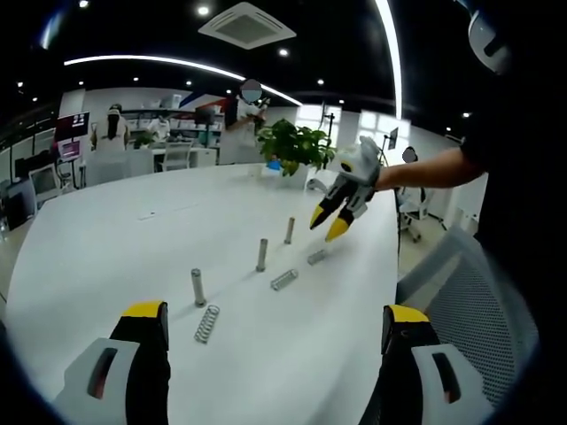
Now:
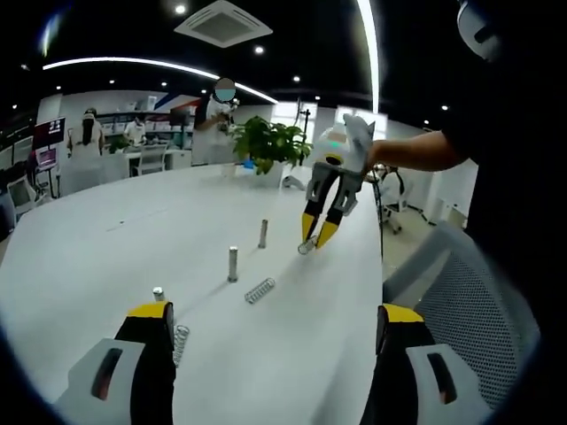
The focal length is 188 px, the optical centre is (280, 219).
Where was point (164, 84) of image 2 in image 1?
[189, 83]
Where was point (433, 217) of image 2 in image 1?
[452, 226]
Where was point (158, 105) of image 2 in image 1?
[182, 104]
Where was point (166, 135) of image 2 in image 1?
[190, 133]
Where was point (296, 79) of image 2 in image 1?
[320, 82]
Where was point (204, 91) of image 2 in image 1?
[229, 91]
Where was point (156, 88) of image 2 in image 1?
[181, 87]
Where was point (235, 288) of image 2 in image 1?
[262, 276]
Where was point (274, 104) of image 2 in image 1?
[298, 107]
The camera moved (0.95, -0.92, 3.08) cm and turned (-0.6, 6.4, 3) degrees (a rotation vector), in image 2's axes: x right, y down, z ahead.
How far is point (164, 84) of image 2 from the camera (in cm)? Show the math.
Same point in image 1: (189, 83)
Lens distortion: too large to triangulate
Depth ≈ 331.9 cm
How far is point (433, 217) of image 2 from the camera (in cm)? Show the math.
Same point in image 1: (452, 226)
Lens distortion: too large to triangulate
Depth ≈ 336.0 cm
